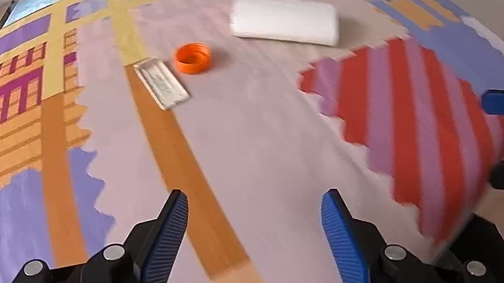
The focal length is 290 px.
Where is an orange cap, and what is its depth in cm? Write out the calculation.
Pixel: (191, 57)
Edges: (174, 58), (211, 58)
Span in the image = 211 - 174 = 37 px
True span ~ 3.2 cm
Distance from the camera = focal length * true span / span in the image = 290 * 3.2 / 37 = 25.1 cm
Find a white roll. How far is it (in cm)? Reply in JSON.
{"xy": [256, 17], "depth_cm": 25.5}
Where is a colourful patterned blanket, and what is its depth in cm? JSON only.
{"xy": [52, 150], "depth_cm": 18.3}
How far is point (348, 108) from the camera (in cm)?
22.0
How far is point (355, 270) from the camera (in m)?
0.075
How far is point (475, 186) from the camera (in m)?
0.179
